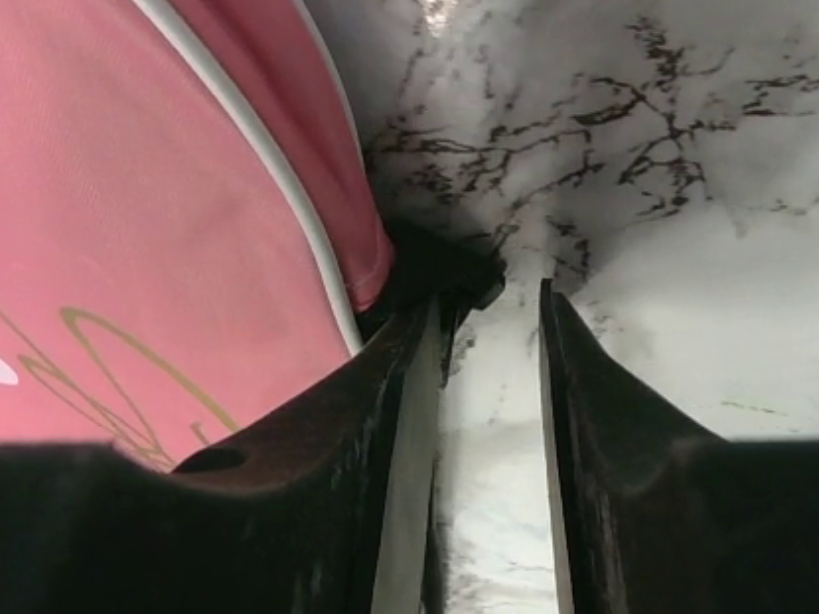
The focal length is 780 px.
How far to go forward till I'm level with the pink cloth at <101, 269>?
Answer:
About 0.6 inches.
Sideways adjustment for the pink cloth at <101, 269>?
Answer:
Left: 3.3 inches.
